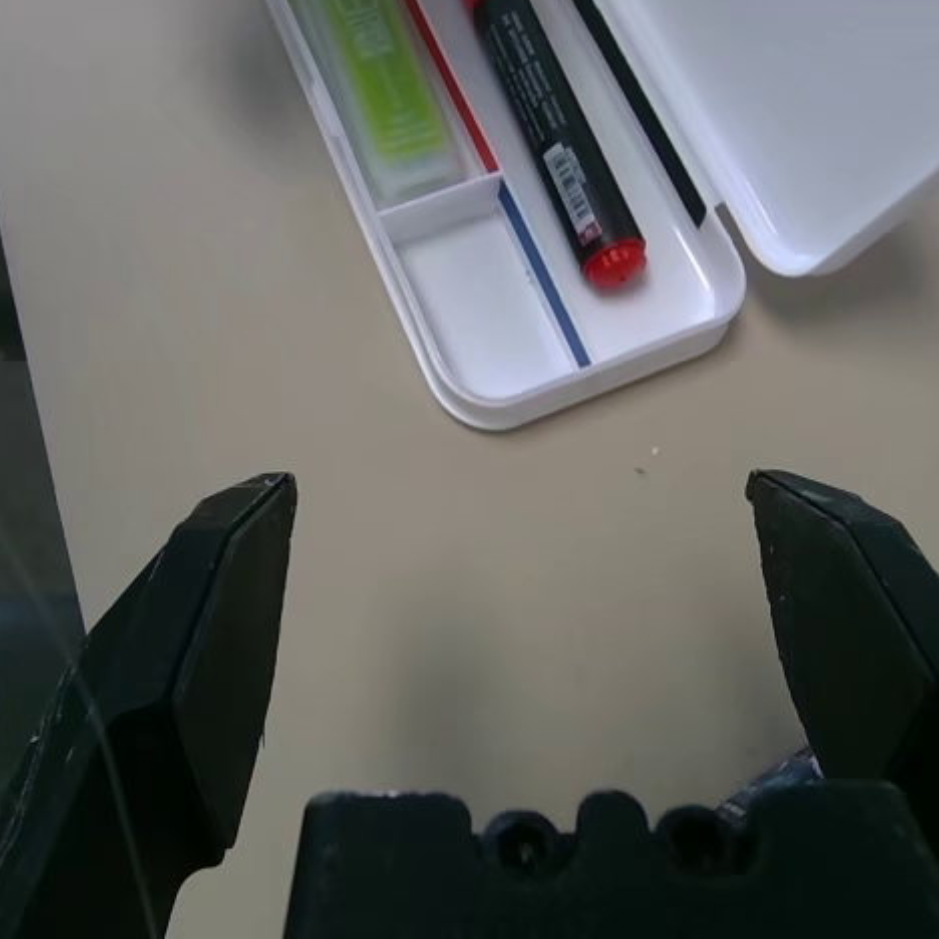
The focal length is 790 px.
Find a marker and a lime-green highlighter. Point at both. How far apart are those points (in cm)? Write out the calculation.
Marker: pixel (604, 237), depth ≈ 20.7 cm
Lime-green highlighter: pixel (350, 15), depth ≈ 22.7 cm
Difference across the image ≈ 9.9 cm
Depth difference = 22.7 - 20.7 = 2.0 cm
Distance = √(difference across the image² + depth difference²) = √(9.9² + 2.0²) = 10.1 cm
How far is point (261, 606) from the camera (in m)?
0.108
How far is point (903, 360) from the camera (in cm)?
21.6
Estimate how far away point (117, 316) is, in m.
0.214
